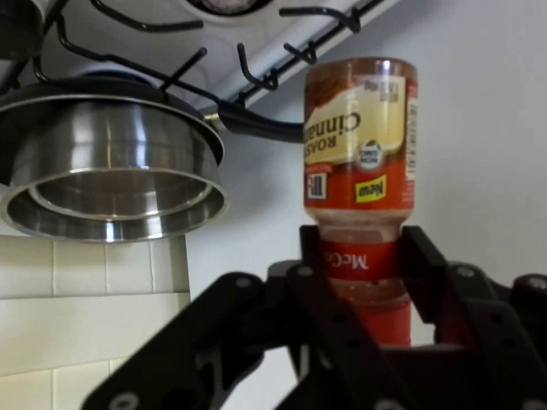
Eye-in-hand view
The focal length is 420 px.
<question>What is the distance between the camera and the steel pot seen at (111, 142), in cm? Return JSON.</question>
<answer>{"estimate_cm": 35.2}</answer>
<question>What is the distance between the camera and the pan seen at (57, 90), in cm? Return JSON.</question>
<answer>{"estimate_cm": 34.8}</answer>
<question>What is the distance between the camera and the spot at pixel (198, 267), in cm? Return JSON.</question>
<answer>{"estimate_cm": 72.8}</answer>
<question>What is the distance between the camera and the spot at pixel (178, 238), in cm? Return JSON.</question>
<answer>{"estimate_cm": 81.0}</answer>
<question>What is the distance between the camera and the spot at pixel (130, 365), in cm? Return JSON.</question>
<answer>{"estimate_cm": 8.9}</answer>
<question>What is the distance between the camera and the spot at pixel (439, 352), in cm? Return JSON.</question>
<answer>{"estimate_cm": 9.4}</answer>
